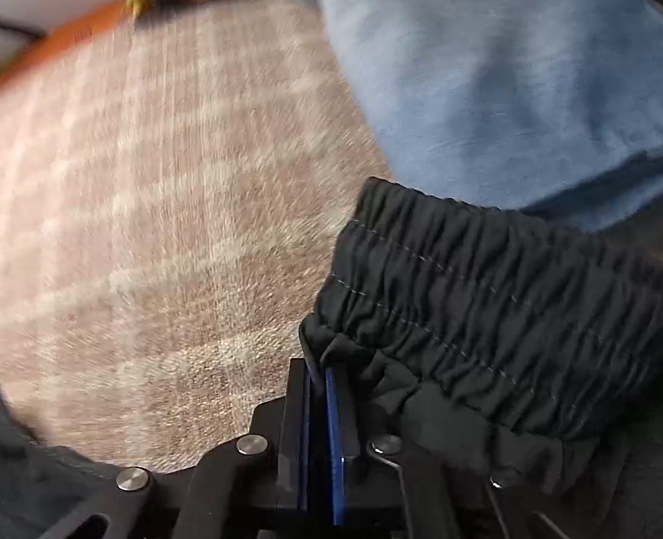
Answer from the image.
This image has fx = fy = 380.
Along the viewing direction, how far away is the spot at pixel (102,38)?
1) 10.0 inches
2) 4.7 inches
1)
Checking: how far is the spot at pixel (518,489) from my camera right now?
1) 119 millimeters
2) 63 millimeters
2)
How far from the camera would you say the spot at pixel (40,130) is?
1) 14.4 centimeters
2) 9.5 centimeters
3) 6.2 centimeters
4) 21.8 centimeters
4)
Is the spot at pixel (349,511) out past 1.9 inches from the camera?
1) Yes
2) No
1)
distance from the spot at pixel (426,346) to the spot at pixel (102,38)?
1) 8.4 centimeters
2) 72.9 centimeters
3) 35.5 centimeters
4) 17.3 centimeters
3)
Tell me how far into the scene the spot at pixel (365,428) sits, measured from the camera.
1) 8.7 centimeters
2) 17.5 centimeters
1)
